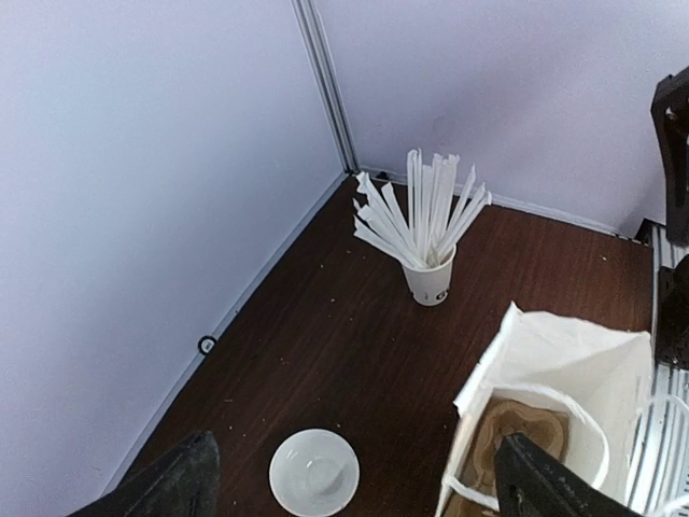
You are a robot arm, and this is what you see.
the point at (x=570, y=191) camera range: 638 millimeters
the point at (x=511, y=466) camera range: 82 millimeters
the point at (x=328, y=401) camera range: 520 millimeters
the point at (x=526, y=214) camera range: 661 millimeters
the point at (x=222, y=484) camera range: 461 millimeters
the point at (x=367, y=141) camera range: 828 millimeters
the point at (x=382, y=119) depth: 757 millimeters
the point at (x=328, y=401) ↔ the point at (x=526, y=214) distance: 510 millimeters
